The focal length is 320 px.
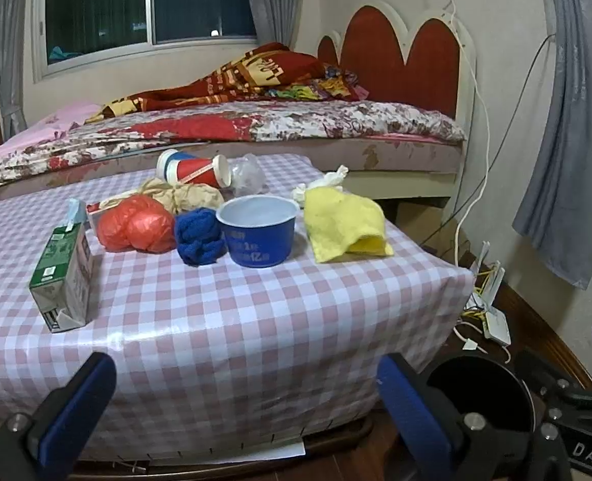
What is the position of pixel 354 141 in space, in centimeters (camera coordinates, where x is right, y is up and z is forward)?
(17.6, 28.7, 86.8)

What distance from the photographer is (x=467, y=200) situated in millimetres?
1108

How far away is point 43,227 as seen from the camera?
0.39 metres

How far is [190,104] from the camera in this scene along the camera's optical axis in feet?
4.48

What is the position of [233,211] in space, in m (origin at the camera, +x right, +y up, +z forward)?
(-0.068, 0.032, 0.338)

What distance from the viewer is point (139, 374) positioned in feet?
0.72

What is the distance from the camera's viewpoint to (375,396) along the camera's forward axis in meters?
0.40

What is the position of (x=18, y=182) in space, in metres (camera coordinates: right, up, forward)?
(-0.712, 0.177, 0.568)

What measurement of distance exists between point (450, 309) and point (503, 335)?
2.198 ft

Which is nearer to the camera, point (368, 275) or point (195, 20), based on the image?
point (368, 275)

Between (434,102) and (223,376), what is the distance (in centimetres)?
126.4

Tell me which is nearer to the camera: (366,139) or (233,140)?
(233,140)

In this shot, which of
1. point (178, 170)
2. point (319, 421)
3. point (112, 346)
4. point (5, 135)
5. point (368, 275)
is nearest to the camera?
point (112, 346)

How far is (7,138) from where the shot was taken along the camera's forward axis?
4.489 feet

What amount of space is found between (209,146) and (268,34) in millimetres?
1643

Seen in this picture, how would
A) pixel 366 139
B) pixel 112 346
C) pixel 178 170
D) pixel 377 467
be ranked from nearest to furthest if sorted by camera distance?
pixel 112 346 → pixel 178 170 → pixel 377 467 → pixel 366 139

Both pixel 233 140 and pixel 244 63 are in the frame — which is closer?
pixel 233 140

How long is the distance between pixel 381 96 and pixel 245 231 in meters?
1.43

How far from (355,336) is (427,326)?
11.7 centimetres

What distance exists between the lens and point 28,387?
0.18m

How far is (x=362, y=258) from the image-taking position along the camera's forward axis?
0.33 metres

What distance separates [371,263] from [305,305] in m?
0.10

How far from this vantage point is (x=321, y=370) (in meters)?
0.30
